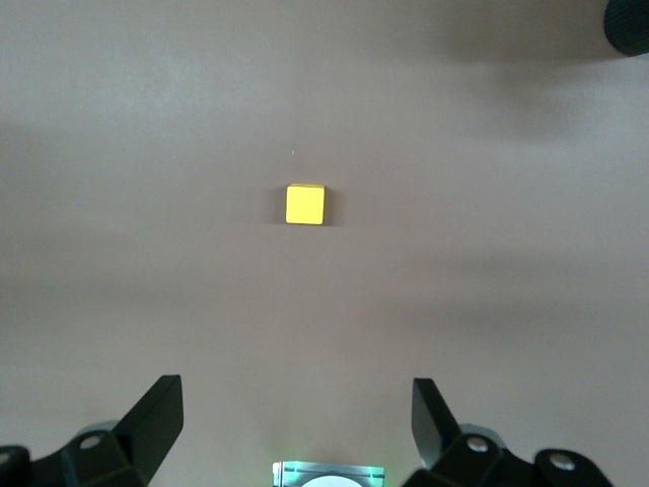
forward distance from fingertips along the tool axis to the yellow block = 377 mm
